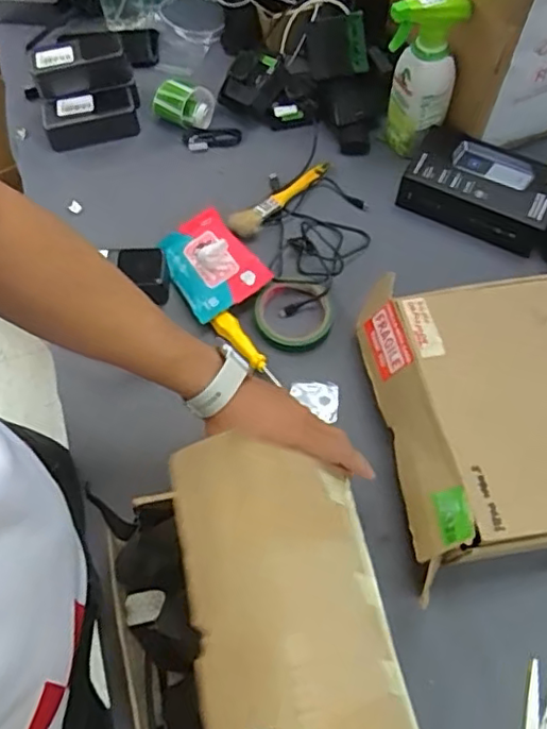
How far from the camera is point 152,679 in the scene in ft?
1.941

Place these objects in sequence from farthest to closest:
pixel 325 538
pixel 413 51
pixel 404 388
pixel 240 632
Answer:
1. pixel 413 51
2. pixel 404 388
3. pixel 325 538
4. pixel 240 632

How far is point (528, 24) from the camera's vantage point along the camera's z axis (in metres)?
0.657

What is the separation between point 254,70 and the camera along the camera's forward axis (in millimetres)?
844

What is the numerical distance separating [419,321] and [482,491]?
18.0cm

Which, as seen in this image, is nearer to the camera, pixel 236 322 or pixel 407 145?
pixel 236 322

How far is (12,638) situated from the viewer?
1.118 ft

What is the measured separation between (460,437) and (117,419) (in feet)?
1.192

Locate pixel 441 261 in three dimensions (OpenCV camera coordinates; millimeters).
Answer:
(208, -133, 787)

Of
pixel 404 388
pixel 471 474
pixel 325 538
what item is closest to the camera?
pixel 325 538

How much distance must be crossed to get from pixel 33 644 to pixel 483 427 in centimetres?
43.2

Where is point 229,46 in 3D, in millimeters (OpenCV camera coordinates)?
(-67, -495, 928)

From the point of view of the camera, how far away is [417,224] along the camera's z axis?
2.657ft

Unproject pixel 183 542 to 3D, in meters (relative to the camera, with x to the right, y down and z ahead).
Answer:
(-0.064, 0.121, 0.453)

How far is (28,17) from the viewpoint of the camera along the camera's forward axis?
960 mm

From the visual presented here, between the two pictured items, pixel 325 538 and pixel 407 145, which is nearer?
pixel 325 538

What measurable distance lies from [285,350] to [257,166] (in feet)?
0.925

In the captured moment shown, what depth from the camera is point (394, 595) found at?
0.639m

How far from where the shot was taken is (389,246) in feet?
2.616

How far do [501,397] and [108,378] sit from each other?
41.9cm

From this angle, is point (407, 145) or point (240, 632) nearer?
point (240, 632)

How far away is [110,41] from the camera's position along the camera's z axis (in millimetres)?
864

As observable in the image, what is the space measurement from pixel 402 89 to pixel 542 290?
302mm
